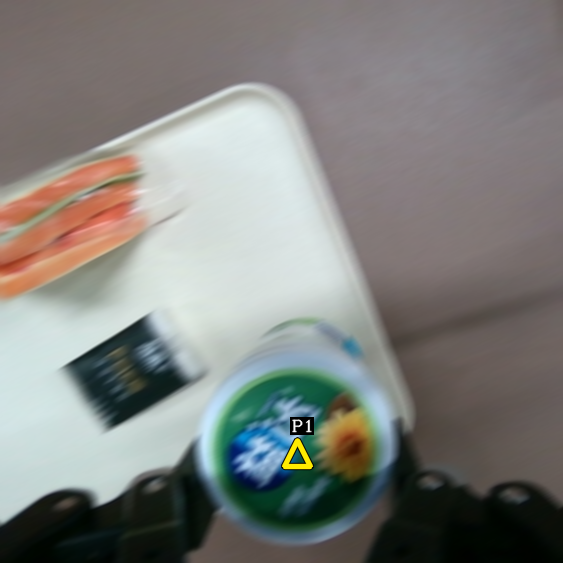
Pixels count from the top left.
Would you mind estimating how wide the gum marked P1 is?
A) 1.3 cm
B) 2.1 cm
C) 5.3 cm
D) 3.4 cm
C
